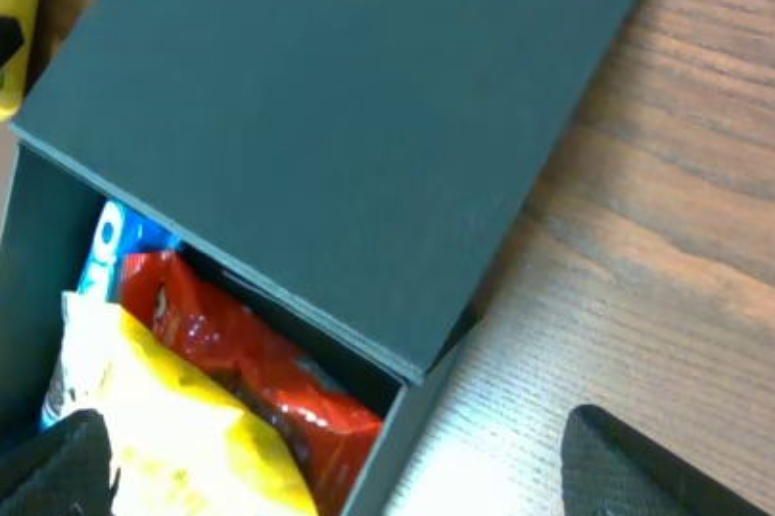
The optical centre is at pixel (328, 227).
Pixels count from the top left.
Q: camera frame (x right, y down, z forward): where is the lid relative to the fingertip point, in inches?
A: [-0.3, -3.4, 5.2]
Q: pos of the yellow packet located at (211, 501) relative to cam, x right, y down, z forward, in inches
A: [-1.9, 4.5, 10.1]
